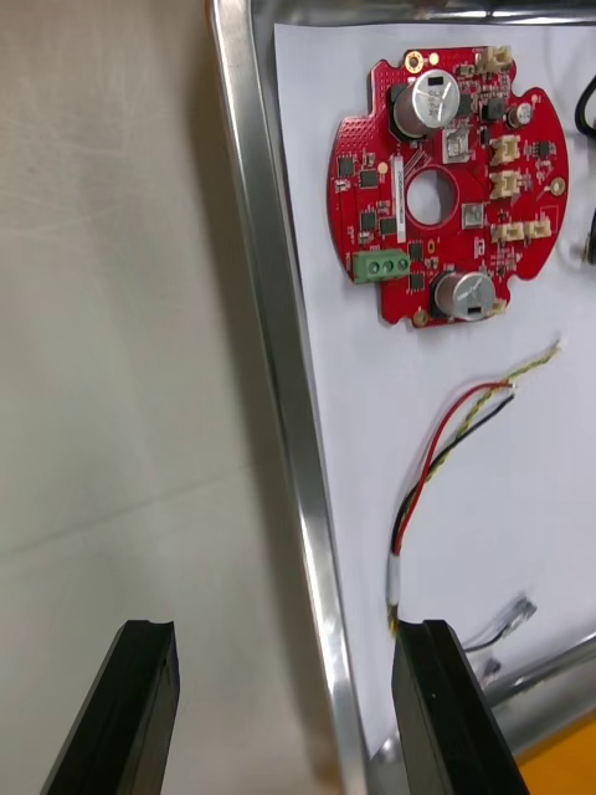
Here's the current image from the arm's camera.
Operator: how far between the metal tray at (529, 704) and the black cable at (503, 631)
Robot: roughly 2.1 in
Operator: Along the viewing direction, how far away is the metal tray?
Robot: roughly 10.6 in
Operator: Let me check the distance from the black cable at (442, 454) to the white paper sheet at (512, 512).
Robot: roughly 2.3 in
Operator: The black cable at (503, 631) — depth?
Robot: roughly 10.1 in
